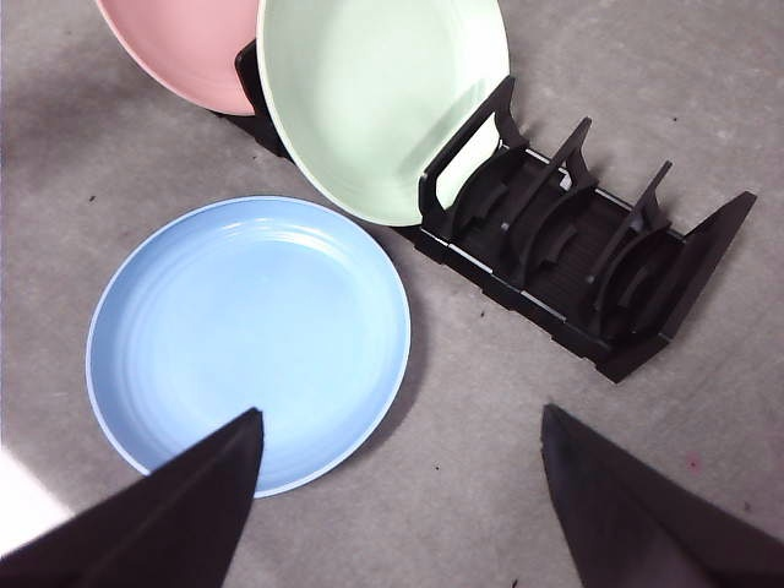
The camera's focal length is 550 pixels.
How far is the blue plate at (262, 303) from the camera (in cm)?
33.8
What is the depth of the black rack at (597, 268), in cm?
31.8
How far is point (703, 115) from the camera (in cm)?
45.4
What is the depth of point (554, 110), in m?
0.455
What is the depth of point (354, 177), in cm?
36.1
